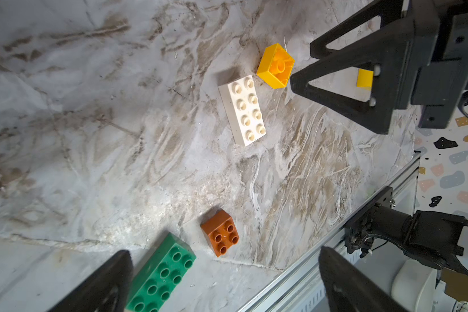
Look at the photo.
For alignment with the green brick, how should the TCP move sideways and vertically in the tool frame?
A. left: 64 mm, up: 95 mm B. right: 64 mm, down: 95 mm C. left: 64 mm, down: 95 mm D. right: 64 mm, up: 95 mm
C.
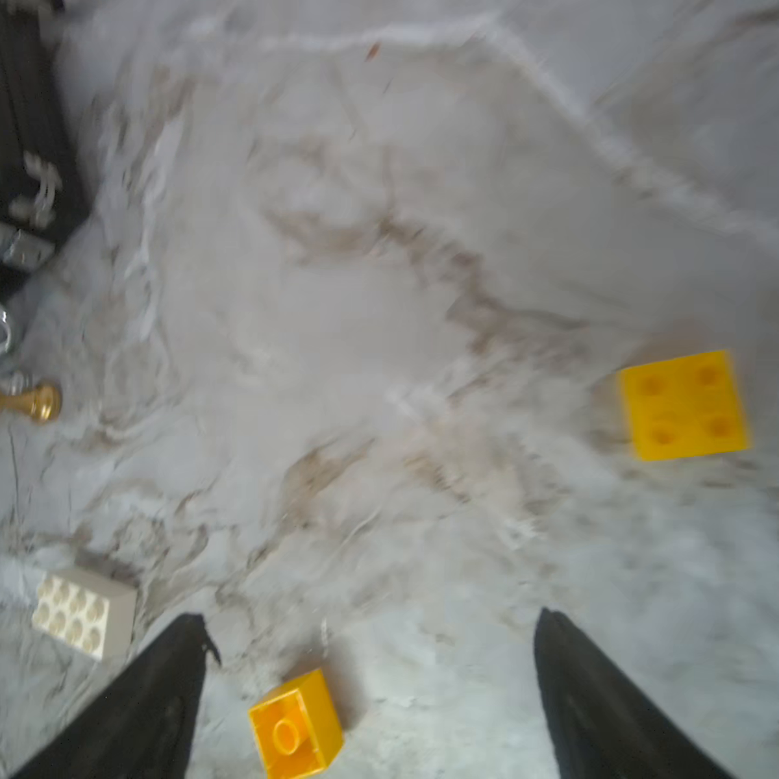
For alignment with the yellow square at pixel column 683, row 407, how should the TCP move sideways and vertically in the tool frame?
A. right: 105 mm, up: 16 mm B. left: 105 mm, up: 16 mm
A.
